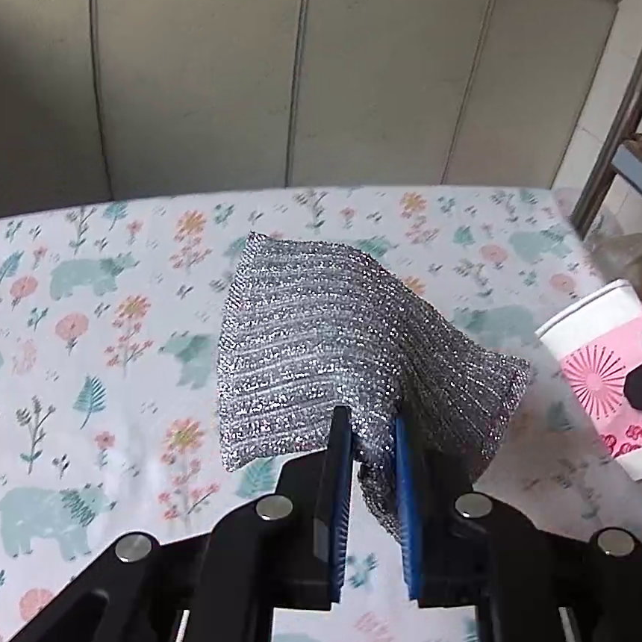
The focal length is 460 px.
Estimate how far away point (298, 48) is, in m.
0.783
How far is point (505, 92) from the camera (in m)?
0.988
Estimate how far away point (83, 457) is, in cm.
18.7
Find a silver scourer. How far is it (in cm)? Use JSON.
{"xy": [322, 328], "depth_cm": 13.8}
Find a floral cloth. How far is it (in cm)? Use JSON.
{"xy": [69, 419], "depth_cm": 19.9}
